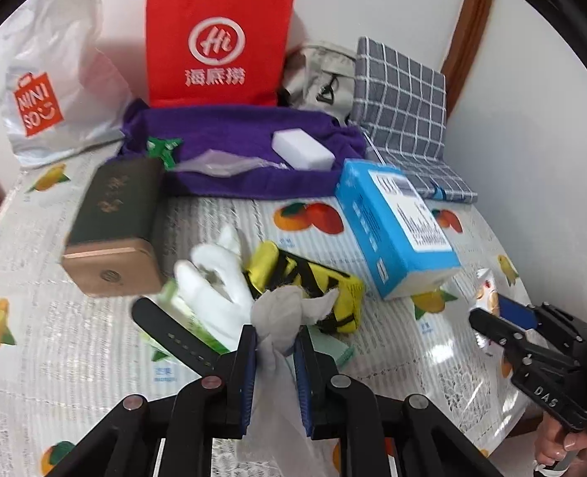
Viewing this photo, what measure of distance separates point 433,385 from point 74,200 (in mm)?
463

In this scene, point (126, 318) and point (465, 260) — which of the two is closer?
point (126, 318)

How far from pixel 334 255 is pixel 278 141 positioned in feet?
0.622

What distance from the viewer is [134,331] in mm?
169

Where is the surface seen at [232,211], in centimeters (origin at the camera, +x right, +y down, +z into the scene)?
(-6.7, -3.1, 27.7)

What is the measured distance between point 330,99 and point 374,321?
39.4 cm

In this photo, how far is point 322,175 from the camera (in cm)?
30.4

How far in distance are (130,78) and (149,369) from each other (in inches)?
18.12

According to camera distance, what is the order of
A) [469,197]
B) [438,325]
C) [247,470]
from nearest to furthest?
[247,470], [438,325], [469,197]

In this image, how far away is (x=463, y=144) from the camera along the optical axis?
575 mm

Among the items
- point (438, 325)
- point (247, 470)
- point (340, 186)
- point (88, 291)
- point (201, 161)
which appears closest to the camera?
point (247, 470)

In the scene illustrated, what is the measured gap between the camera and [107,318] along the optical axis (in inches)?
6.62

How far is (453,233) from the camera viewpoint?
35.7 centimetres

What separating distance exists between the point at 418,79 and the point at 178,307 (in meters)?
0.569

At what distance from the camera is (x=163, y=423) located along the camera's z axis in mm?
54

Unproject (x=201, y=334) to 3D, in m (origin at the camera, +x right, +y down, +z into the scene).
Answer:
(-0.063, 0.065, 0.159)

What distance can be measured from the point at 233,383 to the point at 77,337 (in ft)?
0.601

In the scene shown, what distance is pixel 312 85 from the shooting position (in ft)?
1.397

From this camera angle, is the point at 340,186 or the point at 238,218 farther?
the point at 340,186

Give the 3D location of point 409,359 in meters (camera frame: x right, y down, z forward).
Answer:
(0.112, 0.110, 0.205)

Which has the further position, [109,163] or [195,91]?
[195,91]

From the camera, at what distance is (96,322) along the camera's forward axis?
0.532 ft

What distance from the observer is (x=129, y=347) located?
15.9cm
